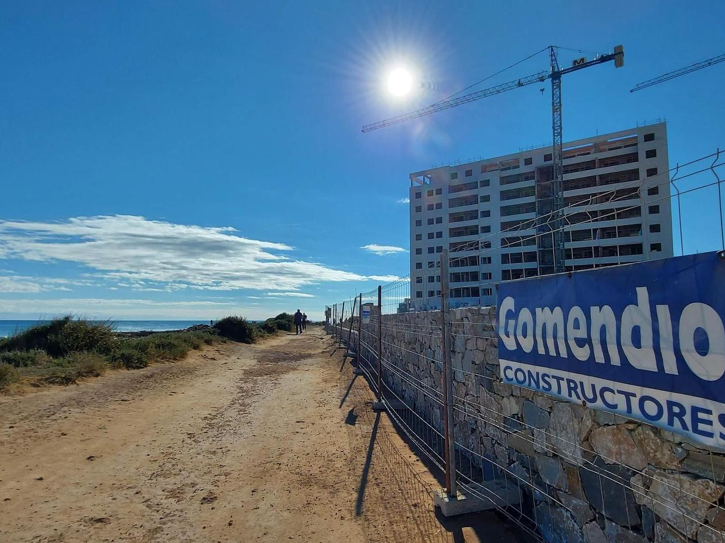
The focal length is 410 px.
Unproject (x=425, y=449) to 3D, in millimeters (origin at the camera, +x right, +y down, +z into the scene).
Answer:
(954, 2705, 6110)

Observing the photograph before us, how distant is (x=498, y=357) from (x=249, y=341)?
25.0m

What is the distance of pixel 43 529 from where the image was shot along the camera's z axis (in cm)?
397

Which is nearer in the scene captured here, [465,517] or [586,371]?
[586,371]

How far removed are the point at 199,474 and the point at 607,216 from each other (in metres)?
5.44

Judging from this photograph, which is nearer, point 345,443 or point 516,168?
point 345,443

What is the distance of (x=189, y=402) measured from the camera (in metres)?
9.38

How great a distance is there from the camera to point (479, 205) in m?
61.4

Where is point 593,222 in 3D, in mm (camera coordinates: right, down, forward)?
(1564, -318, 2813)

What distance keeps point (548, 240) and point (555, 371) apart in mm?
43144

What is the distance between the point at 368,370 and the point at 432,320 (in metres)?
7.03

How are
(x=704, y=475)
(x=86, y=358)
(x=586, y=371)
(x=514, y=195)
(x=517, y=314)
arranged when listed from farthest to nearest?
1. (x=514, y=195)
2. (x=86, y=358)
3. (x=517, y=314)
4. (x=586, y=371)
5. (x=704, y=475)

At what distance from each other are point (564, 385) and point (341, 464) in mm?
3568

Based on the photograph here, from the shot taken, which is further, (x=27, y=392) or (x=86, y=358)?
(x=86, y=358)

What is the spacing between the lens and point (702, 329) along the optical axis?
2055 mm

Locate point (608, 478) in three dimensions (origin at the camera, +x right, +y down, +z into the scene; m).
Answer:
(1.72, 1.45, 2.83)

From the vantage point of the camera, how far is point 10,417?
7405 mm

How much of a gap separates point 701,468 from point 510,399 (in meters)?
2.04

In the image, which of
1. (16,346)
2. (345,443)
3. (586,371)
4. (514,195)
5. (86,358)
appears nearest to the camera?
(586,371)

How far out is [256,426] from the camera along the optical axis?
7.46m

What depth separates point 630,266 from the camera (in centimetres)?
251

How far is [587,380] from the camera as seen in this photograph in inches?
110

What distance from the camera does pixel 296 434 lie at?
6.91 meters
